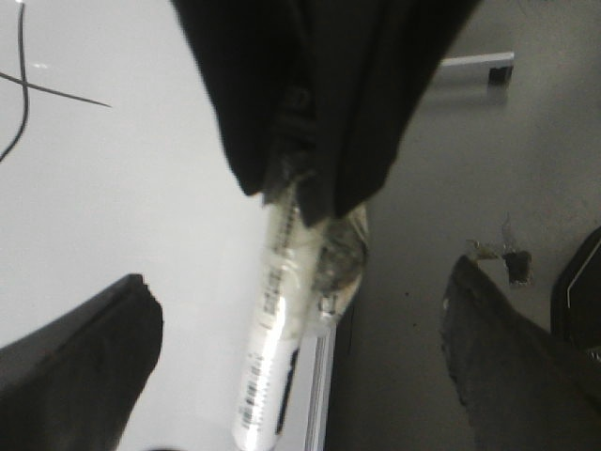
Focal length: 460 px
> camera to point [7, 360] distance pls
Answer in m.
approximately 0.069 metres
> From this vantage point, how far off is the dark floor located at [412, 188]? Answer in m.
approximately 1.110 metres
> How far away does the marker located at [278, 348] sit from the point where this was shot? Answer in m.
approximately 0.122 metres
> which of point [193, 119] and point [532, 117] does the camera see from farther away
point [532, 117]
